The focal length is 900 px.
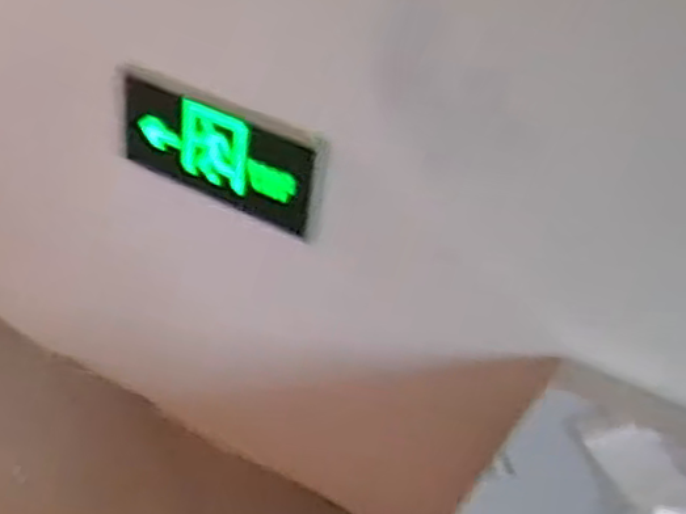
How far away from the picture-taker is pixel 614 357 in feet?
3.415

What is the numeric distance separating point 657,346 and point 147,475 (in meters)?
0.824

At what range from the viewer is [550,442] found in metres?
0.955

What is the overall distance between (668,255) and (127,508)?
35.45 inches

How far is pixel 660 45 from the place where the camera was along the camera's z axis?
1.003 metres

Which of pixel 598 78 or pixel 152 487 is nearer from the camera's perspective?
pixel 598 78

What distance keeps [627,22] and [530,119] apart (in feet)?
0.530

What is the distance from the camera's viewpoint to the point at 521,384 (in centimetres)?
108.7

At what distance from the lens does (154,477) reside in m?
1.418

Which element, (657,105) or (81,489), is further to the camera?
(81,489)

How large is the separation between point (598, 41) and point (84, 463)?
103.4 cm

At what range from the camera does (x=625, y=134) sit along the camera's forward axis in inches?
40.09

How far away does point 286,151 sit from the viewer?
119.9cm

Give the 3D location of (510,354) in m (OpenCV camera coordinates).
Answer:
(0.205, 0.120, 1.109)

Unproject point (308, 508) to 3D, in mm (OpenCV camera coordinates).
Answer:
(-45, 333, 1198)

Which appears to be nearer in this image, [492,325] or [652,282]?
[652,282]

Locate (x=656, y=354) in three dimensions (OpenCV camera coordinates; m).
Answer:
(0.344, 0.107, 0.995)

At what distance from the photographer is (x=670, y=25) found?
1003mm

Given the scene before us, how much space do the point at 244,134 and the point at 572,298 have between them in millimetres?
487

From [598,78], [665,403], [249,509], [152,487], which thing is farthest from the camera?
[152,487]

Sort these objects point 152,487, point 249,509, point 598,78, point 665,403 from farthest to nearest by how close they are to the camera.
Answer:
1. point 152,487
2. point 249,509
3. point 598,78
4. point 665,403

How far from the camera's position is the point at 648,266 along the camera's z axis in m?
1.015

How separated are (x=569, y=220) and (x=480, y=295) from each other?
0.564 feet
